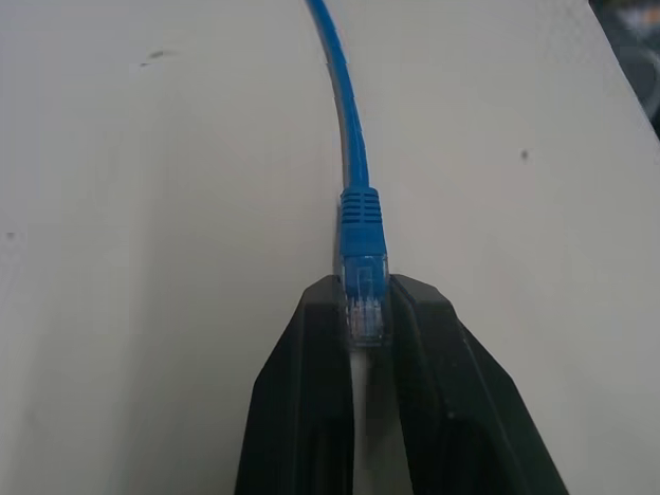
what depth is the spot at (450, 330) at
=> About 2.8 in.
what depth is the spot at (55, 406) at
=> About 3.4 in.
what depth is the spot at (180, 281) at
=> About 4.0 in.
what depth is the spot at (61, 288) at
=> About 3.9 in.
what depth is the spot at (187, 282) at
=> About 4.0 in.
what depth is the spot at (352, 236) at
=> About 3.8 in.
